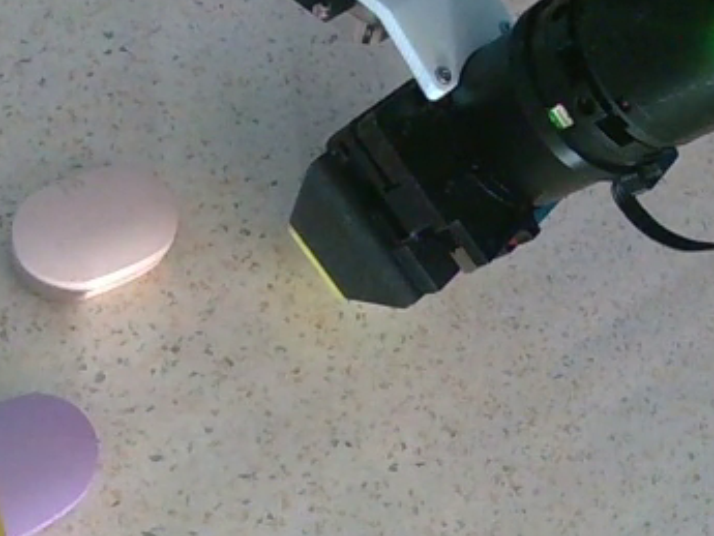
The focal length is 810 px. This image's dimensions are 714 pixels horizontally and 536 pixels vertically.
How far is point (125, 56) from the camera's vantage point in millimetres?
347

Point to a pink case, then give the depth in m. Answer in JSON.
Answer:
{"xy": [96, 232], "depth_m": 0.287}

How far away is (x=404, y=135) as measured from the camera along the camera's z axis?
248mm

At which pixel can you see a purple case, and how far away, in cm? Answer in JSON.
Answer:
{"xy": [7, 462], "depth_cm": 24.9}

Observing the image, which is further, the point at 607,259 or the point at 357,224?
the point at 607,259

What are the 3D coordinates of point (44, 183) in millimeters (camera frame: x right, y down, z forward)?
(-120, -33, 313)

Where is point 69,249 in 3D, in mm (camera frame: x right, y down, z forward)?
(-99, -7, 281)

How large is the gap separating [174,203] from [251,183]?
0.167 feet

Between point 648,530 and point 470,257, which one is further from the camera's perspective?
point 648,530

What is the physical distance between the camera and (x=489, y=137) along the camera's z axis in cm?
24.7

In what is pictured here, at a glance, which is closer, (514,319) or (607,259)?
(514,319)

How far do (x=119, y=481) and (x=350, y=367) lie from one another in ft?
0.33

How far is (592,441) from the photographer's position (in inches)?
14.49

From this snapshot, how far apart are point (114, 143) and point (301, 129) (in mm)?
84

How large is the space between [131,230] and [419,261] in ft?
0.34

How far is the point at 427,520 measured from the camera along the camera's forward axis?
0.32 m

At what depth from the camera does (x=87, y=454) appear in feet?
0.85

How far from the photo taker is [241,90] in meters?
0.36

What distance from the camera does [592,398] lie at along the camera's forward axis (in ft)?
1.24
